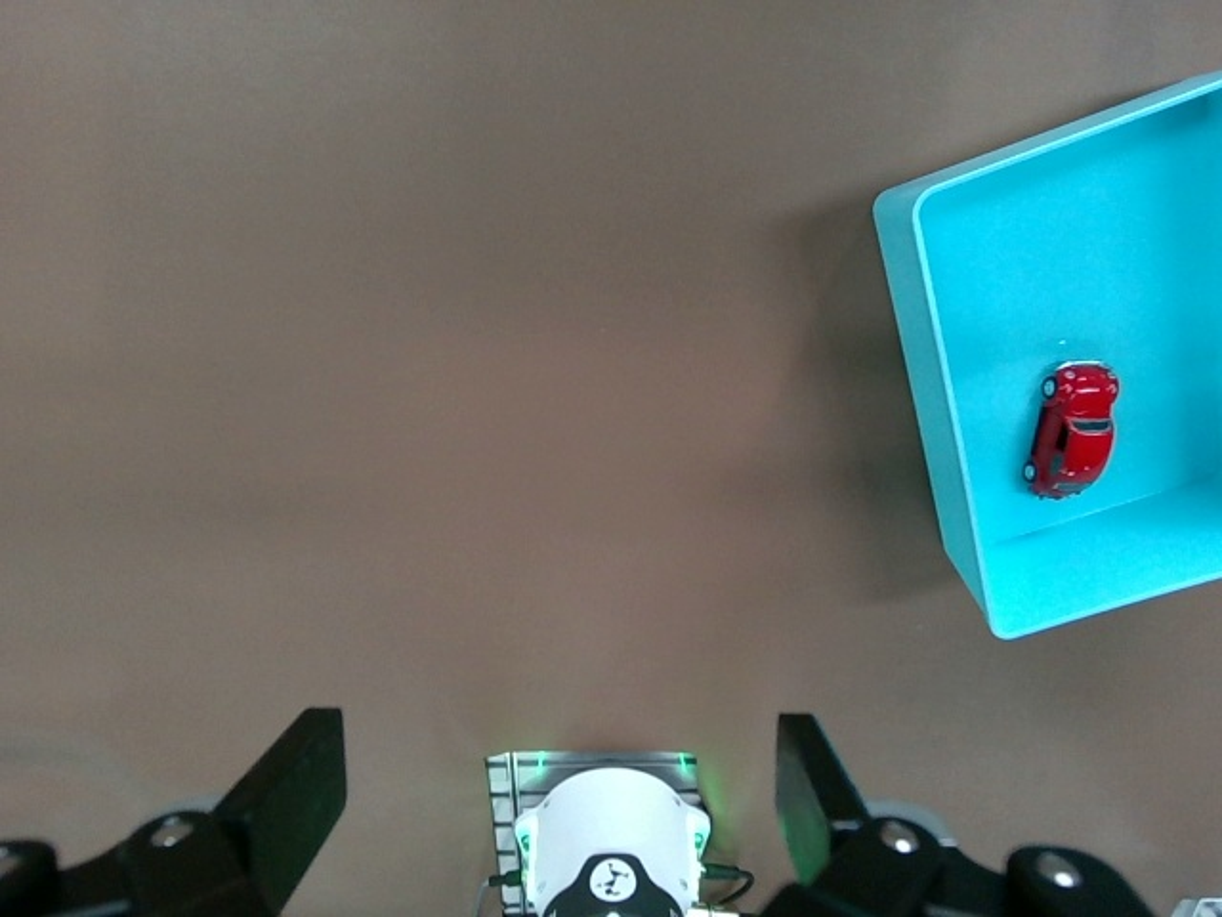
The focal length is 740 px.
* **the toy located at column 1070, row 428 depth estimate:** 21 in
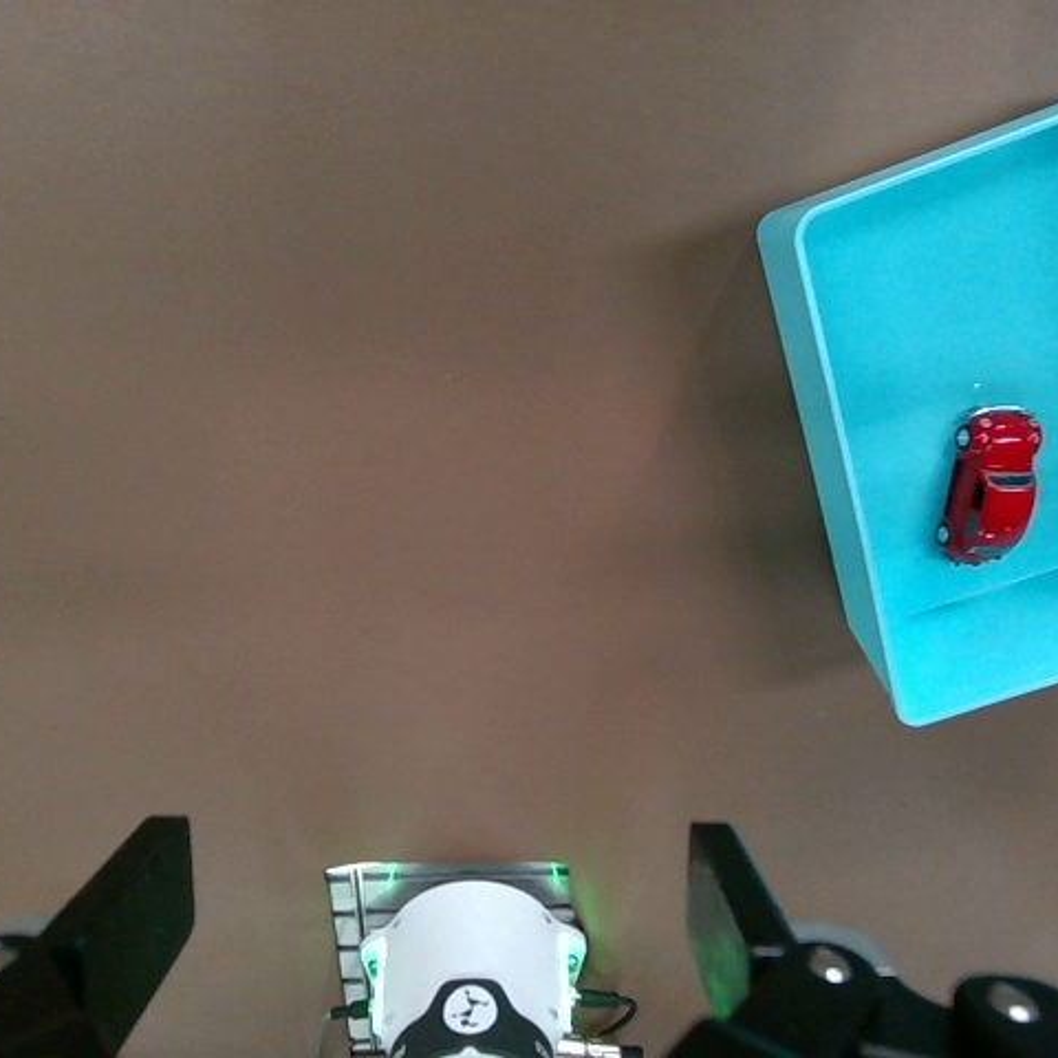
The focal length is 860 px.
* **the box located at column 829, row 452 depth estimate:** 19 in
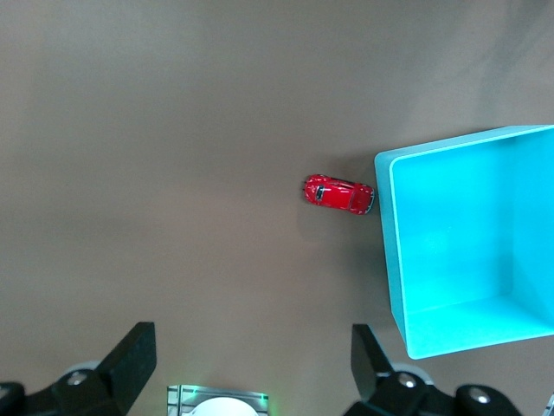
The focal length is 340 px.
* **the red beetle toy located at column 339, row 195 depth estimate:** 20 in
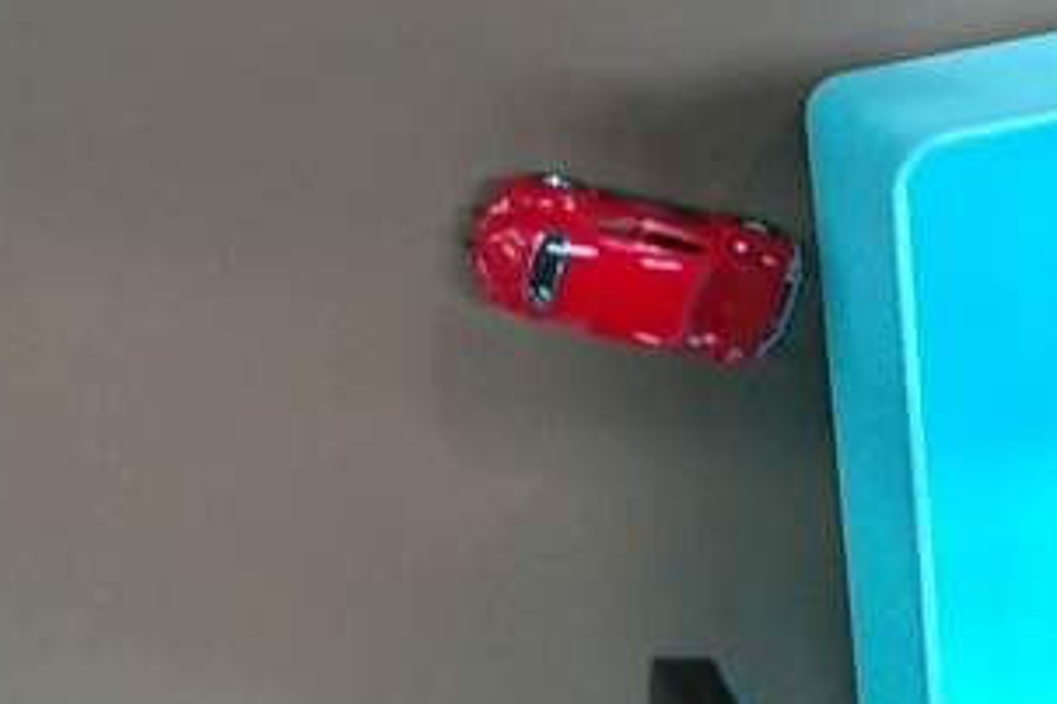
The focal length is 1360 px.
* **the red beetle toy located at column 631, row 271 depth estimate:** 17 in
